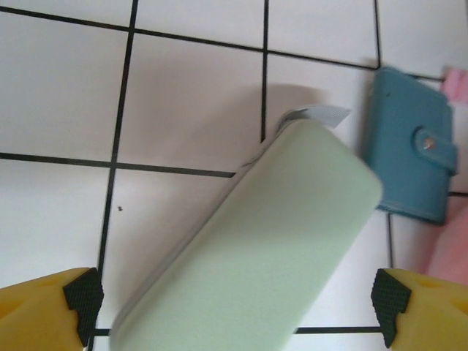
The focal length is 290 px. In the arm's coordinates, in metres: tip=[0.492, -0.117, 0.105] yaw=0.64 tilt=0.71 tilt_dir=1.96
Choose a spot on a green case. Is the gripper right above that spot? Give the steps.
Green case: at (255, 248)
Going straight down, the gripper lands at: (213, 268)
Offset right in the picture: about 0.022 m
Offset up in the picture: about 0.009 m
Picture right, in the arm's axes = (cos(yaw), sin(yaw)) = (cos(0.64), sin(0.64)) = (0.802, 0.597)
Picture up, in the arm's axes = (-sin(yaw), cos(yaw)) = (-0.597, 0.802)
Move = offset right * picture right + offset up * picture up = 0.022 * (0.802, 0.597) + 0.009 * (-0.597, 0.802) = (0.012, 0.020) m
Target = tip + move = (0.492, -0.117) + (0.012, 0.020) = (0.504, -0.097) m
Distance to move = sqrt(0.012^2 + 0.020^2) = 0.023 m
Lined up (within 0.02 m)? 0.023 >= 0.02, so no
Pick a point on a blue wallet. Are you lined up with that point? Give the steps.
Blue wallet: at (413, 156)
Going straight down, the gripper lands at: (213, 268)
Offset right in the picture: about 0.149 m
Offset up in the picture: about 0.073 m
Picture right, in the arm's axes = (cos(yaw), sin(yaw)) = (cos(0.64), sin(0.64)) = (0.802, 0.597)
Picture up, in the arm's axes = (-sin(yaw), cos(yaw)) = (-0.597, 0.802)
Move = offset right * picture right + offset up * picture up = 0.149 * (0.802, 0.597) + 0.073 * (-0.597, 0.802) = (0.076, 0.147) m
Target = tip + move = (0.492, -0.117) + (0.076, 0.147) = (0.568, 0.030) m
Distance to move = sqrt(0.076^2 + 0.147^2) = 0.165 m
Lined up (within 0.02 m)? 0.165 >= 0.02, so no
